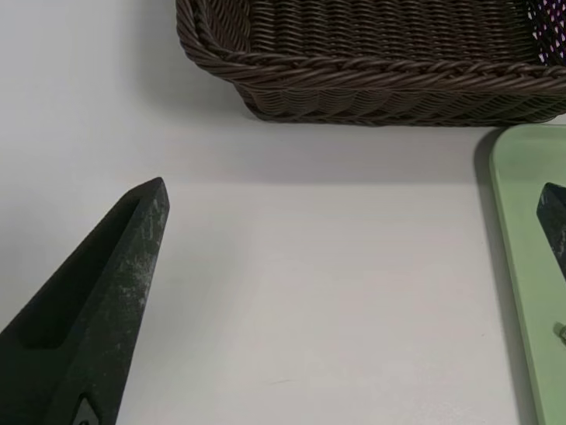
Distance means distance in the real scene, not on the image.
Pixel (165, 374) lies at a distance from pixel (546, 139) of about 12.1 inches.
Measured point to point, pixel (432, 174) and pixel (403, 283) are 3.3 inches apart.
Looking through the camera, pixel (546, 139) is about 14.1 inches away.
From pixel (50, 225) to pixel (201, 324) it is 4.6 inches.
The camera is separated from pixel (394, 154) by 13.9 inches.
Between pixel (432, 174) and pixel (165, 374), the one closer to the camera is pixel (165, 374).
The distance from the camera to pixel (403, 283) is 12.4 inches.
Measured from the camera, pixel (50, 225) is 12.9 inches away.
